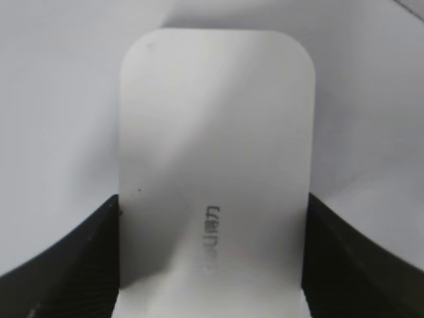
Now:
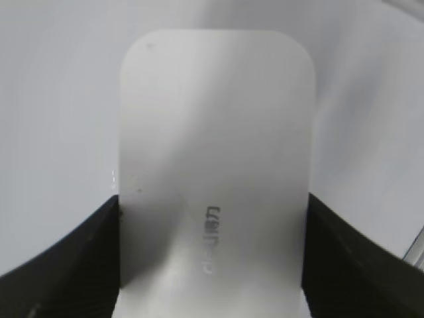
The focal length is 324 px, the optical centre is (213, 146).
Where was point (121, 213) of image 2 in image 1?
on the gripper
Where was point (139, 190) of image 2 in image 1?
moved
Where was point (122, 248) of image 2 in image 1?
on the gripper
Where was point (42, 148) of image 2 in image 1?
out of view
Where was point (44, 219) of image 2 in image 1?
out of view
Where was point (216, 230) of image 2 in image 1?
moved
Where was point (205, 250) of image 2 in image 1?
moved
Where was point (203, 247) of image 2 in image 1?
moved
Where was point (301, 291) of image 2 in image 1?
on the gripper
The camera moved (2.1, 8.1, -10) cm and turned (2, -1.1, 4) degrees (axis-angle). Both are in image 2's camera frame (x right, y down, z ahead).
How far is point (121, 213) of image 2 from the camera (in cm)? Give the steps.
Same point in image 1: it moves with the camera, so can't triangulate
Depth by eye ~ 10.6 cm
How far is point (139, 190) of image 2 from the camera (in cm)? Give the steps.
Same point in image 1: it moved, so can't triangulate
Depth by eye ~ 10.7 cm
